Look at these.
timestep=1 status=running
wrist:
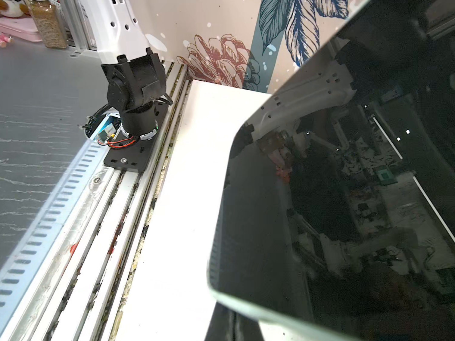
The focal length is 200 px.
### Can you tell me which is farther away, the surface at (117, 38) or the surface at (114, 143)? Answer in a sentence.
The surface at (114, 143) is more distant.

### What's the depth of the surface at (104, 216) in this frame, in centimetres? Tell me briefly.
Close to 32.6 centimeters.

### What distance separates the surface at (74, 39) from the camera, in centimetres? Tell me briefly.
Around 58.1 centimeters.

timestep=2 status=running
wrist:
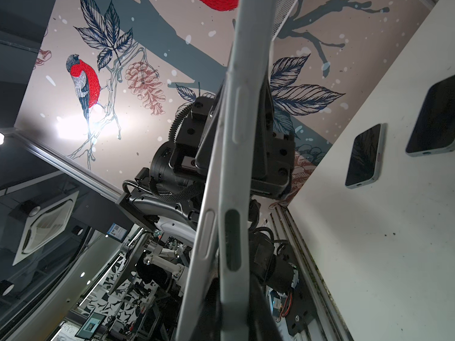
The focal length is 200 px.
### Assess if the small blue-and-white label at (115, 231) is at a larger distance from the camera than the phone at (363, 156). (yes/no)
yes

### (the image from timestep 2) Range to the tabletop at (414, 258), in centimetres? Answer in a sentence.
Its depth is about 26.2 centimeters.

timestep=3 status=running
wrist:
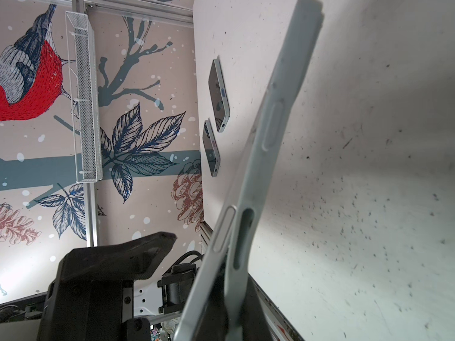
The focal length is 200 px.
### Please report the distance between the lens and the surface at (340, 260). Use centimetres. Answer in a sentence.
It's 17.7 centimeters away.

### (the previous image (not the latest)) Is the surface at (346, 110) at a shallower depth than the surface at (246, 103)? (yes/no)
no

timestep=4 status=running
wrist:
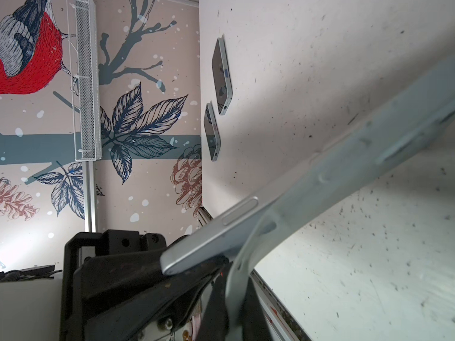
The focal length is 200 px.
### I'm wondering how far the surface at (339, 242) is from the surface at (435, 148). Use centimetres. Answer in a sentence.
The distance is about 9.5 centimeters.

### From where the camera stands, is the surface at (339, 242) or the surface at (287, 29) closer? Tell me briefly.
the surface at (339, 242)

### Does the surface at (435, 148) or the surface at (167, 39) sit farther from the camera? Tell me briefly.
The surface at (167, 39), I'd say.

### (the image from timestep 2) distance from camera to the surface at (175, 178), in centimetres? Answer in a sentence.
I'd say 24.2 centimeters.

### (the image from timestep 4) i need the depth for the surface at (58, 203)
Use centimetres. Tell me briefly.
Roughly 67.3 centimeters.

